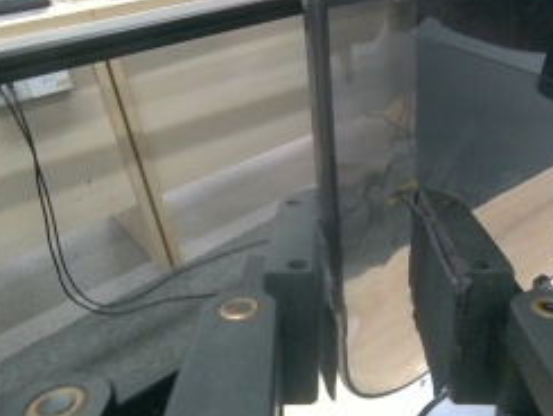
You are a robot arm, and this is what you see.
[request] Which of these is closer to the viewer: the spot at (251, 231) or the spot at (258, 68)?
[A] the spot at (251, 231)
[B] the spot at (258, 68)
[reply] B
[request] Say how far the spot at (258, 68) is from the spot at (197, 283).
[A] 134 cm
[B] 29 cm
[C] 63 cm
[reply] C
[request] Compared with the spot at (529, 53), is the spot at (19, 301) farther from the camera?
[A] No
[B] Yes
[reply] B
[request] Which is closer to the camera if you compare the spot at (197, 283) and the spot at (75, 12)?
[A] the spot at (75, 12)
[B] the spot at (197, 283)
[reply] A
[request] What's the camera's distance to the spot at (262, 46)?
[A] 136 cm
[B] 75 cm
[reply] A
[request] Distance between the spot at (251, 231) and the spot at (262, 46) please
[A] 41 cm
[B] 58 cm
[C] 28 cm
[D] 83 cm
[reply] B
